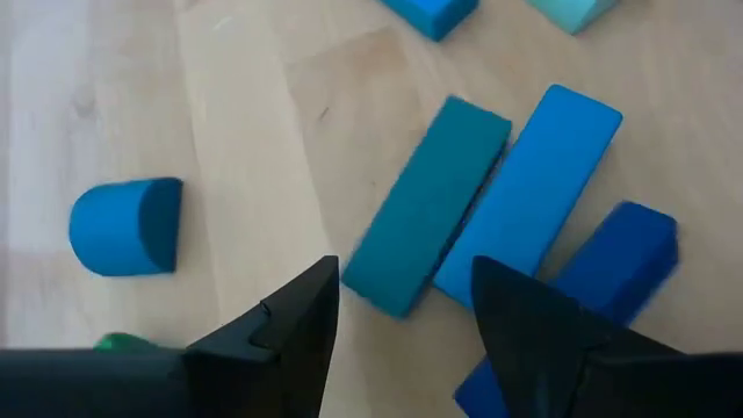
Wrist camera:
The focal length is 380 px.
What's the depth to the dark blue bar at (604, 261)? Answer: Around 100 mm.
In the gripper's own coordinates, how far up or down is the dark blue bar at (604, 261) from its approach axis? Answer: Move 9 mm up.
Distance from the jaw tips to the teal bar at (424, 226) along the approach axis? Answer: Still 11 mm.
is it lined up with the teal bar at (424, 226) within 30 mm or not
Return a boolean. Answer: true
State the lateral offset of the dark blue bar at (604, 261) with respect to the gripper tips. Answer: 52 mm to the right.
